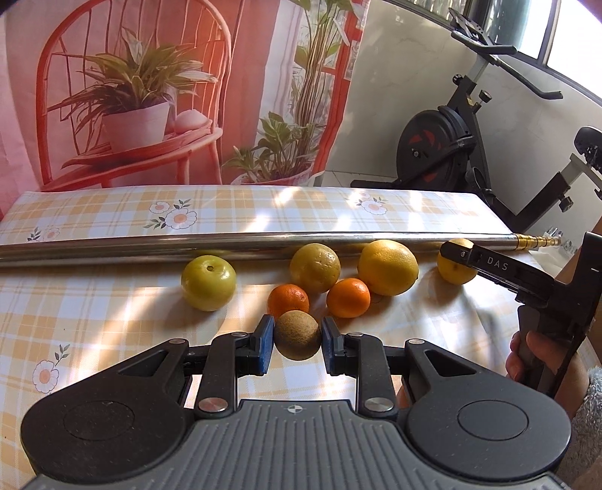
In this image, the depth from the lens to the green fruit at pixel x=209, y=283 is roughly 8.2 in.
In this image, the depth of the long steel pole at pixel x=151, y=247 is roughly 9.4 in.
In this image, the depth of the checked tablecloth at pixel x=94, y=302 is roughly 8.3 in.
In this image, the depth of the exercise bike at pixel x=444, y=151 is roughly 39.1 in.
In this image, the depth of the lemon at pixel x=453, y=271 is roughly 11.2 in.
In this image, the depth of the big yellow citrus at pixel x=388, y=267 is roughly 9.8 in.
